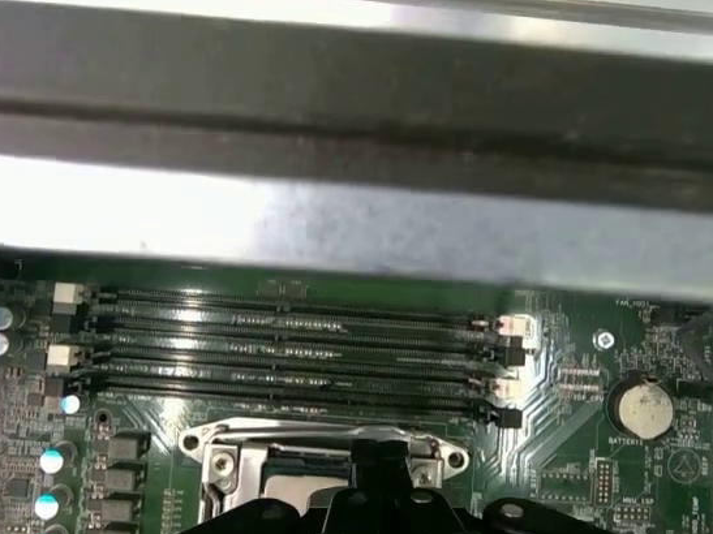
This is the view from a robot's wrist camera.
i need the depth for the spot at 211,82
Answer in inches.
1.5 inches.
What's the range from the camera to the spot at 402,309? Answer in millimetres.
186 millimetres.
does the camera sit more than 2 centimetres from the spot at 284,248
Yep.
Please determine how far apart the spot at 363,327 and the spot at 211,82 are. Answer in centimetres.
15.2 centimetres.
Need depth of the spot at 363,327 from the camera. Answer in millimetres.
185 millimetres.
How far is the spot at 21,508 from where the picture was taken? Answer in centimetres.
17.6 centimetres.
